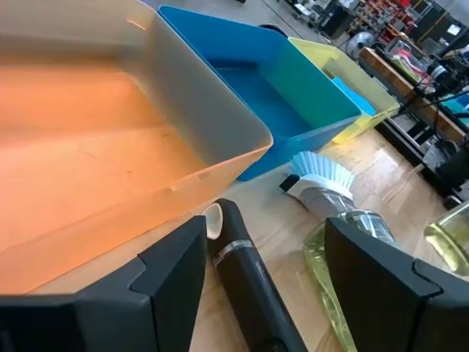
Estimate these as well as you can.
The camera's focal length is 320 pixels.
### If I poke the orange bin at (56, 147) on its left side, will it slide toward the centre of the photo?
Yes.

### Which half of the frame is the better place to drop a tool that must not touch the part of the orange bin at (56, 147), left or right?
Right.

